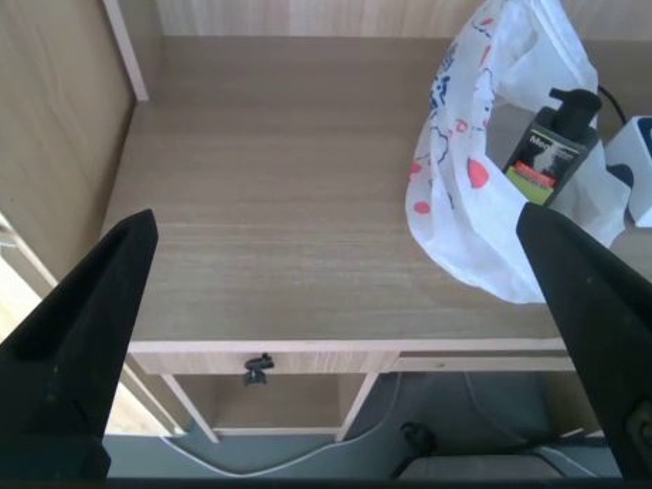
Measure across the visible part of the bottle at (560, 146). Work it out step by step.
True size ≈ 5.7 cm
Edge pixels: (528, 126), (582, 160)
Size in the image = √((582 − 528)² + (160 − 126)²) = 64 px
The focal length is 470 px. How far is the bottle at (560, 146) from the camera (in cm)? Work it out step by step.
Distance from the camera = focal length × true size ÷ size in the image = 470 × 5.7 ÷ 64 = 41.9 cm
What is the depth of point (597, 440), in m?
0.97
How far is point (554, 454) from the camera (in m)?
0.98
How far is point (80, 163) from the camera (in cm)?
46.0
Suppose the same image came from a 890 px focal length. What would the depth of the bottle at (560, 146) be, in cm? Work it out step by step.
Distance from the camera = focal length × true size ÷ size in the image = 890 × 5.7 ÷ 64 = 79.3 cm
